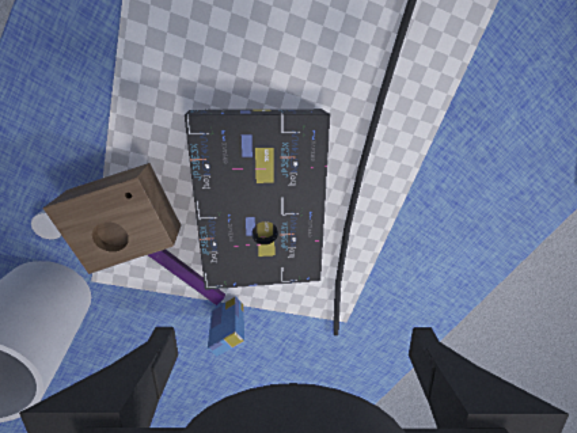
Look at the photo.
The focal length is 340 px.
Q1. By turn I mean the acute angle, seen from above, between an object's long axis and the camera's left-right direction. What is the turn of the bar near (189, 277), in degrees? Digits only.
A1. 48

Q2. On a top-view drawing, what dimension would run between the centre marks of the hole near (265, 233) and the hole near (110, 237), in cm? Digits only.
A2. 12

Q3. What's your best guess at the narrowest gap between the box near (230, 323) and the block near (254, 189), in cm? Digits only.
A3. 3

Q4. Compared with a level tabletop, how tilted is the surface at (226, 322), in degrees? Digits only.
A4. 90

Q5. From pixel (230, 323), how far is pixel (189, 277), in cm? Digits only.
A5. 6

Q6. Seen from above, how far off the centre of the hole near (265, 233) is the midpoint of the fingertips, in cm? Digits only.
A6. 2

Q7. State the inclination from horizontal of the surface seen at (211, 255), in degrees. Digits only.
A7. 0

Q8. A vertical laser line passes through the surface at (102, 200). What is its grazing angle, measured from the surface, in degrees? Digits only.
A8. 90

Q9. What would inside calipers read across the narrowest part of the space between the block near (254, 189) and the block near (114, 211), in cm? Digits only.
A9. 2

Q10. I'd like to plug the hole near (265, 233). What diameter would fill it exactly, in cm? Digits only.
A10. 2

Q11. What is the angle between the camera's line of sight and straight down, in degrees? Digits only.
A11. 26

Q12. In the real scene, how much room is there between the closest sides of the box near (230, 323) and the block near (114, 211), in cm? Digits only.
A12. 9

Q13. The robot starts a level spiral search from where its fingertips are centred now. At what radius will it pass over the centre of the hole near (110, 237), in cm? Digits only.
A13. 12

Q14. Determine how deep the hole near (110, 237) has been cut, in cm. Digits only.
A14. 1

